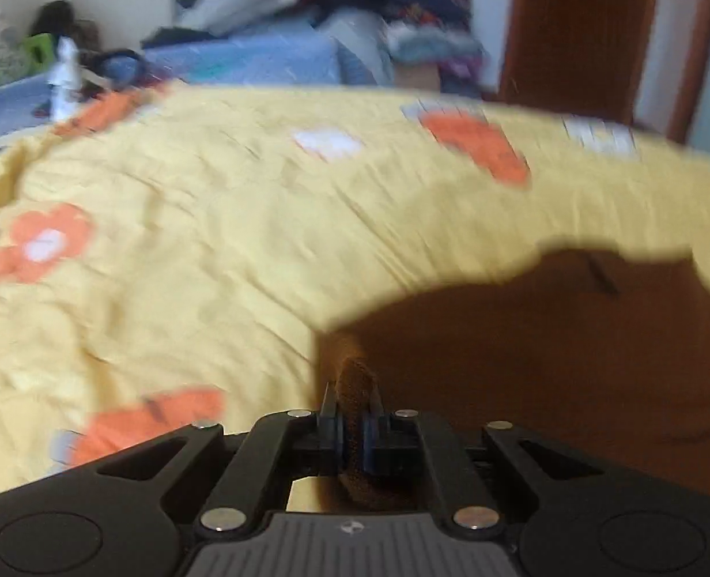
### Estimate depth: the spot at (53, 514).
5.0 centimetres

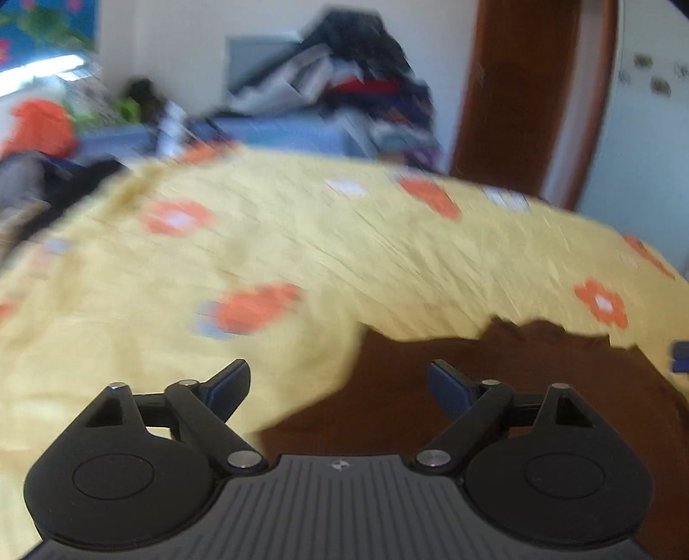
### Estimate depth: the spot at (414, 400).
20.4 centimetres

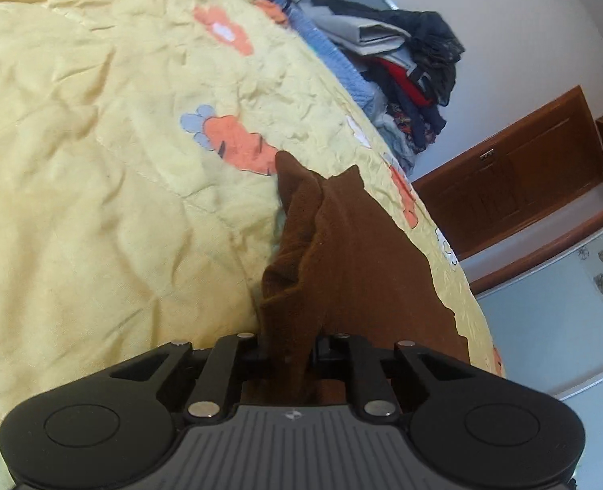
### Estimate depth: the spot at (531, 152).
183.4 centimetres

